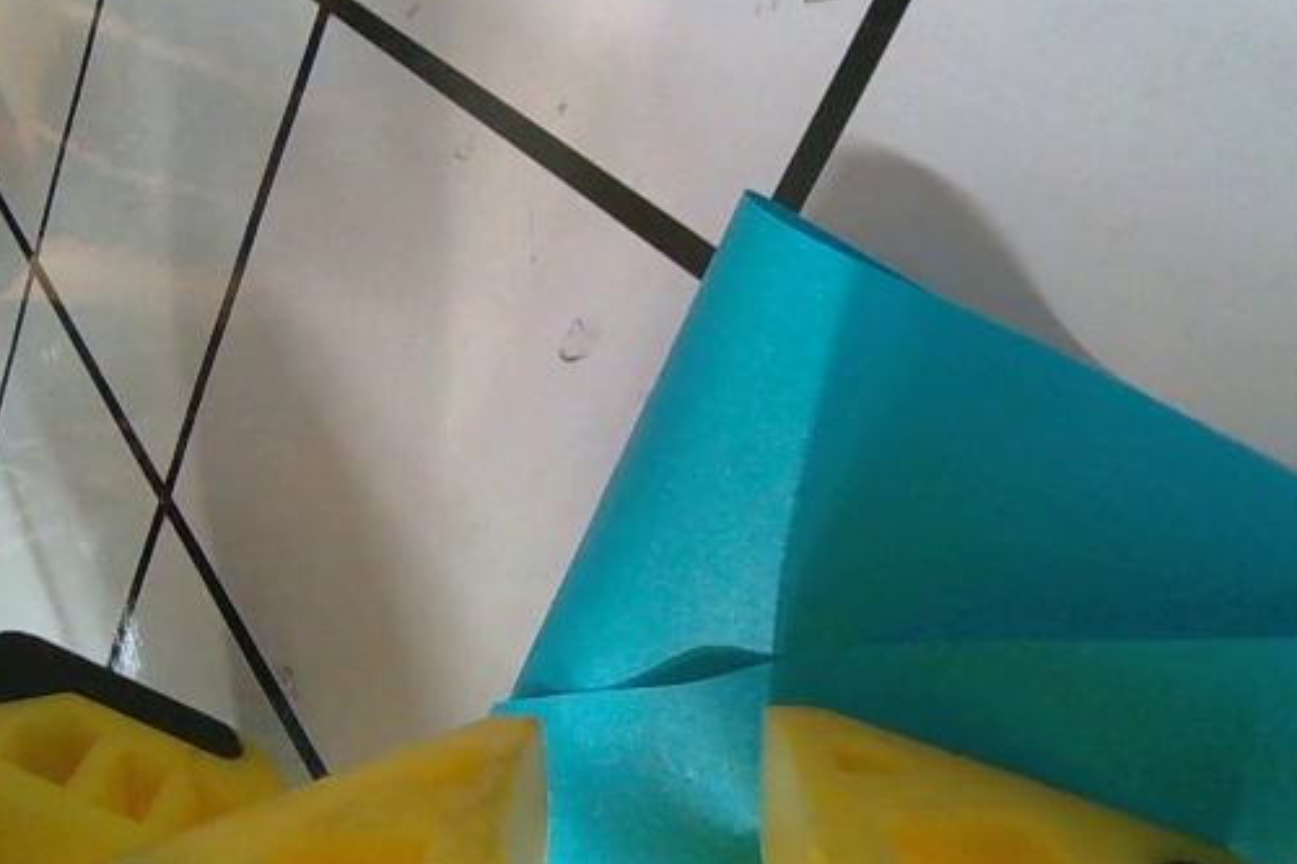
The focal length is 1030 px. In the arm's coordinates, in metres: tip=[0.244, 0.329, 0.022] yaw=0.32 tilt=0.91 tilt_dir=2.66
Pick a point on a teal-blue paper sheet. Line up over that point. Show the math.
Teal-blue paper sheet: at (885, 512)
Where the gripper would land: (691, 754)
Gap right in the image ~ 0.021 m
Gap up in the image ~ 0.022 m
Image right, in the arm's axes = (cos(yaw), sin(yaw)) = (cos(0.32), sin(0.32)) = (0.949, 0.315)
Image up, in the arm's axes = (-sin(yaw), cos(yaw)) = (-0.315, 0.949)
Move = gap right * image right + gap up * image up = 0.021 * (0.949, 0.315) + 0.022 * (-0.315, 0.949) = (0.013, 0.027) m
New position = tip + move = (0.244, 0.329) + (0.013, 0.027) = (0.257, 0.356) m
Distance to move = sqrt(0.013**2 + 0.027**2) = 0.030 m
Lined up already (within 0.02 m)? 0.030 >= 0.02, so no
